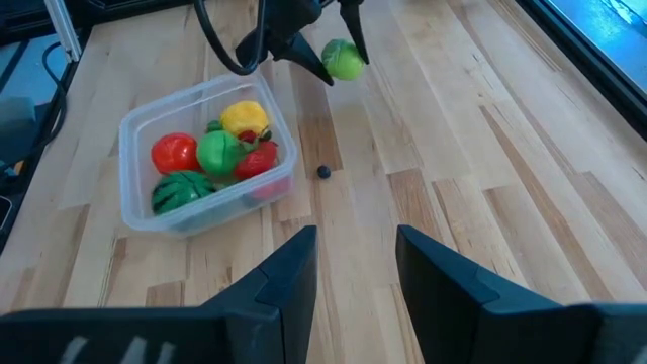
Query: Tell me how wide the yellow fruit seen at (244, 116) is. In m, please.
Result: 0.056m.
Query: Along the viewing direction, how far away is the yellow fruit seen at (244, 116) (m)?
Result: 0.390m.
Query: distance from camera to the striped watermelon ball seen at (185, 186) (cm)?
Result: 32.1cm.
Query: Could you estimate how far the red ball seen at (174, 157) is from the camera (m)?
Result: 0.363m.
